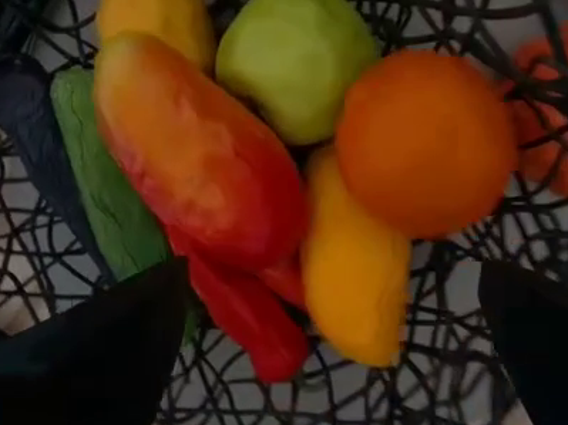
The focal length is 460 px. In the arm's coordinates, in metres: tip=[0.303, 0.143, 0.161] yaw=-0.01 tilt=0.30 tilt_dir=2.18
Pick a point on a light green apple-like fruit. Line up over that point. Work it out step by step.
Light green apple-like fruit: at (298, 58)
Where the gripper would land: (364, 222)
Offset right in the image ≈ -0.028 m
Offset up in the image ≈ 0.071 m
Image right, in the arm's axes = (cos(yaw), sin(yaw)) = (cos(-0.01), sin(-0.01)) = (1.000, -0.010)
Image up, in the arm's axes = (-sin(yaw), cos(yaw)) = (0.010, 1.000)
Move = offset right · image right + offset up · image up = -0.028 · (1.000, -0.010) + 0.071 · (0.010, 1.000) = (-0.027, 0.071) m
Target = tip + move = (0.303, 0.143) + (-0.027, 0.071) = (0.276, 0.214) m
Distance to move = √((-0.027)² + 0.071²) = 0.076 m
Lined up already (within 0.02 m)? 0.076 ≥ 0.02, so no
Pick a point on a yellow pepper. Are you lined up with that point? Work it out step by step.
Yellow pepper: at (352, 273)
Where the gripper would land: (364, 222)
Offset right in the image ≈ -0.006 m
Offset up in the image ≈ -0.024 m
Image right, in the arm's axes = (cos(yaw), sin(yaw)) = (cos(-0.01), sin(-0.01)) = (1.000, -0.010)
Image up, in the arm's axes = (-sin(yaw), cos(yaw)) = (0.010, 1.000)
Move = offset right · image right + offset up · image up = -0.006 · (1.000, -0.010) + (-0.024) · (0.010, 1.000) = (-0.006, -0.024) m
Target = tip + move = (0.303, 0.143) + (-0.006, -0.024) = (0.297, 0.119) m
Distance to move = √((-0.006)² + (-0.024)²) = 0.025 m
Lined up (within 0.02 m)? 0.025 ≥ 0.02, so no
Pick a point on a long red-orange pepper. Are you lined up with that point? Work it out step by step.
Long red-orange pepper: at (200, 157)
Where the gripper would land: (364, 222)
Offset right in the image ≈ -0.065 m
Offset up in the image ≈ 0.029 m
Image right, in the arm's axes = (cos(yaw), sin(yaw)) = (cos(-0.01), sin(-0.01)) = (1.000, -0.010)
Image up, in the arm's axes = (-sin(yaw), cos(yaw)) = (0.010, 1.000)
Move = offset right · image right + offset up · image up = -0.065 · (1.000, -0.010) + 0.029 · (0.010, 1.000) = (-0.065, 0.030) m
Target = tip + move = (0.303, 0.143) + (-0.065, 0.030) = (0.238, 0.173) m
Distance to move = √((-0.065)² + 0.030²) = 0.072 m
Lined up (within 0.02 m)? 0.072 ≥ 0.02, so no
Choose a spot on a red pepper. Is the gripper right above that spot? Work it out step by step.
Red pepper: at (249, 316)
Where the gripper would land: (364, 222)
Offset right in the image ≈ -0.058 m
Offset up in the image ≈ -0.053 m
Image right, in the arm's axes = (cos(yaw), sin(yaw)) = (cos(-0.01), sin(-0.01)) = (1.000, -0.010)
Image up, in the arm's axes = (-sin(yaw), cos(yaw)) = (0.010, 1.000)
Move = offset right · image right + offset up · image up = -0.058 · (1.000, -0.010) + (-0.053) · (0.010, 1.000) = (-0.059, -0.052) m
Target = tip + move = (0.303, 0.143) + (-0.059, -0.052) = (0.244, 0.091) m
Distance to move = √((-0.059)² + (-0.052)²) = 0.079 m
Lined up (within 0.02 m)? 0.079 ≥ 0.02, so no
